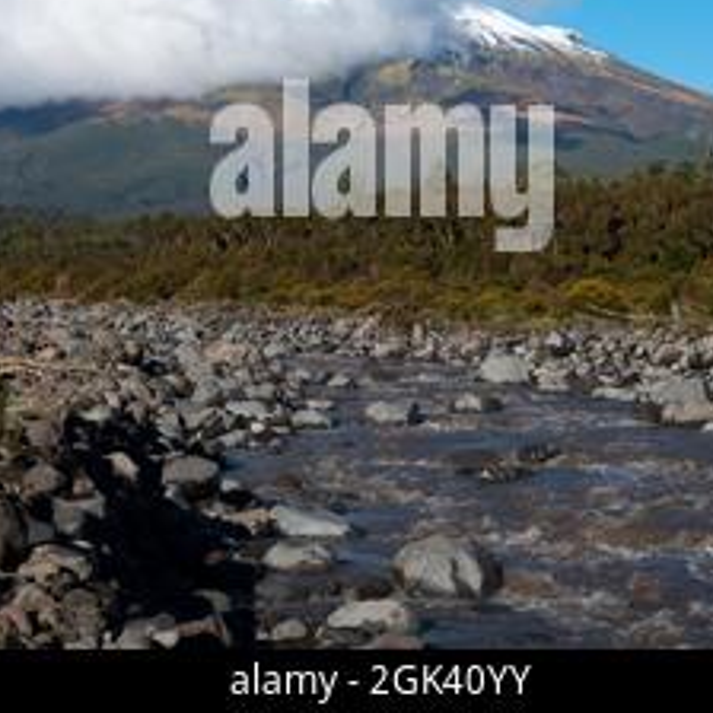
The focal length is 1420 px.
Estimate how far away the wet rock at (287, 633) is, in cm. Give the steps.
Opposite edges: (268, 632), (312, 631)
Physical size ≈ 39.9 cm
Size in the image = √((312 − 268)² + (632 − 631)²) = 44 px
Distance from the camera = focal length × physical size / size in the image = 1420 × 39.9 / 44 = 1287.7 cm
